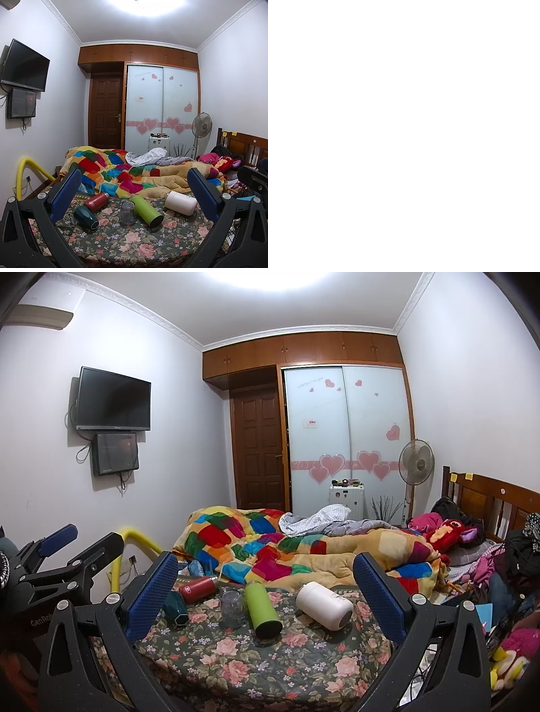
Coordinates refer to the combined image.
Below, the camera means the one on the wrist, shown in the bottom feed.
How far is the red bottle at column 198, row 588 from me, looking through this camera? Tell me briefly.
The red bottle at column 198, row 588 sits about 55.4 centimeters away.
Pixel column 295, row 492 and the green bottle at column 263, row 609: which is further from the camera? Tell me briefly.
Pixel column 295, row 492, it's more distant.
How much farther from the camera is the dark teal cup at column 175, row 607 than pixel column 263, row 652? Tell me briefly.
8.4 centimeters behind.
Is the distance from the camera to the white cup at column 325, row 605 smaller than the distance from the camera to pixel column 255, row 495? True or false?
True
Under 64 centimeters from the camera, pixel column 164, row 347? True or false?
False
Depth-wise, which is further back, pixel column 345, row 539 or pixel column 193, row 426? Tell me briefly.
It would be pixel column 193, row 426.
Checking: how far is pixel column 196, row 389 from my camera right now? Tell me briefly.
Approximately 225.2 centimeters.
